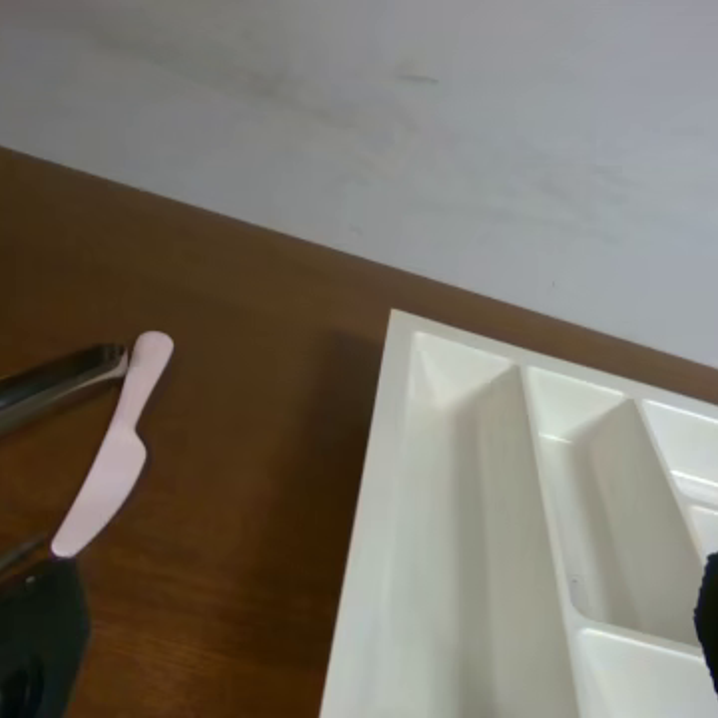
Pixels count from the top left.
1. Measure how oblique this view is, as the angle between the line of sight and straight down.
59°.
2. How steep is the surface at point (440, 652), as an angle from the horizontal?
2°.
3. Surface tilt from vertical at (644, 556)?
19°.
